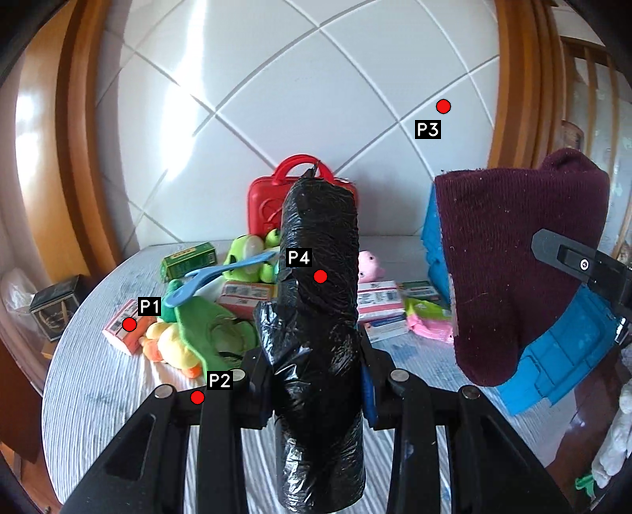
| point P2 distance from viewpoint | 0.069 metres |
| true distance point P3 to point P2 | 0.987 metres |
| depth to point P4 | 0.103 metres |
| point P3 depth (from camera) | 0.642 metres |
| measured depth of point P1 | 0.384 metres |
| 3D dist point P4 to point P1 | 0.493 metres |
